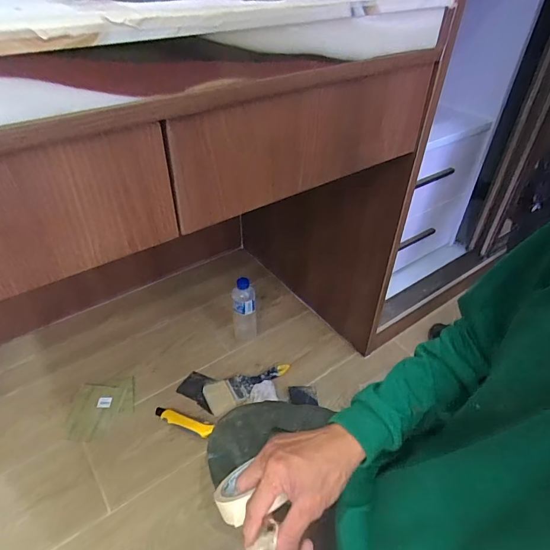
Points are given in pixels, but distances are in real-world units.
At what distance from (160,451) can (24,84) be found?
2.610 feet

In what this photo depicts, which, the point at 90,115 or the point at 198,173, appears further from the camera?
the point at 198,173

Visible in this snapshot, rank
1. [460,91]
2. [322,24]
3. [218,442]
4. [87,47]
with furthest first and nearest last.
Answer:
1. [460,91]
2. [218,442]
3. [322,24]
4. [87,47]

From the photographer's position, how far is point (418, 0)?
1.741ft

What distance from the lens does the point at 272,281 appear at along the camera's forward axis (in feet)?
4.380

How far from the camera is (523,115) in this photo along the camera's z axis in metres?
1.132

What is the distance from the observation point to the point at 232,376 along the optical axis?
1052 millimetres

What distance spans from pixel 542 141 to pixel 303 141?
974 mm

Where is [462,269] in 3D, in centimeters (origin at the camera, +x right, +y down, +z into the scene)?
(62.6, -1.9, 132.4)

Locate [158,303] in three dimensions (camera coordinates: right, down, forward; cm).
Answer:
(-37.1, 9.0, 126.5)

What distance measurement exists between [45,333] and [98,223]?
33.37 inches

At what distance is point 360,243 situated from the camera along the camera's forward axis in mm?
841

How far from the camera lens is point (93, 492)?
824 millimetres

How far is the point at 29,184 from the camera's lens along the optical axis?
375 mm

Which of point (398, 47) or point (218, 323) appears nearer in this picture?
point (398, 47)

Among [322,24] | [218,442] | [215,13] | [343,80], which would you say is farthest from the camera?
[218,442]

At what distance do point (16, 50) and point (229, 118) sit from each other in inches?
8.52

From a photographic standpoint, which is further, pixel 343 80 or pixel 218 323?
pixel 218 323

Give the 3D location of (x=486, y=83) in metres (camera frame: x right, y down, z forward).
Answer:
(0.600, -0.543, 1.124)

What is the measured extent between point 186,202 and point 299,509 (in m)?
0.362

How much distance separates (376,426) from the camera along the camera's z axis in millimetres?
413

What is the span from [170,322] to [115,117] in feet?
2.729

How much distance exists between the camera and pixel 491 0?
3.113 feet
